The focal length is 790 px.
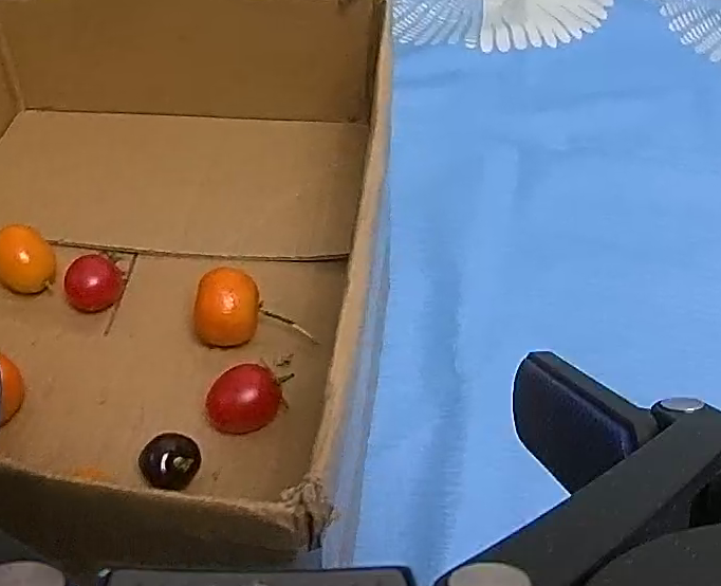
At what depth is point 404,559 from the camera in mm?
349

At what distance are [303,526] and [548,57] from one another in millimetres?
485

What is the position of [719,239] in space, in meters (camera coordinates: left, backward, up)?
(-0.234, -0.476, 0.027)

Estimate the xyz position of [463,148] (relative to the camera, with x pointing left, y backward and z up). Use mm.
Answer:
(-73, -546, 99)

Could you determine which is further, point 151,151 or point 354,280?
point 151,151

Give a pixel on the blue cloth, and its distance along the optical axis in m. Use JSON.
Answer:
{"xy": [636, 264], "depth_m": 0.465}

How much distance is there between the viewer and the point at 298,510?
23.1 cm

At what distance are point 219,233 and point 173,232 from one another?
0.03 metres

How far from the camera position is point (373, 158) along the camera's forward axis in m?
0.34

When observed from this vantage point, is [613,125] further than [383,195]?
Yes

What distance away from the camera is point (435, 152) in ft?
1.78

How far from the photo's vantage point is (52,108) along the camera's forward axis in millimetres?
533

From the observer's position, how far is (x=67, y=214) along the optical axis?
0.47 m

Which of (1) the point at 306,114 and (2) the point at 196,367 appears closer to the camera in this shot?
(2) the point at 196,367

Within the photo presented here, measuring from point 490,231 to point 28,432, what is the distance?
0.30 meters

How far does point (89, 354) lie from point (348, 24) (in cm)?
24.9

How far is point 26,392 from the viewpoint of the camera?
0.38 meters

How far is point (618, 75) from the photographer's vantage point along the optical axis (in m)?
0.59
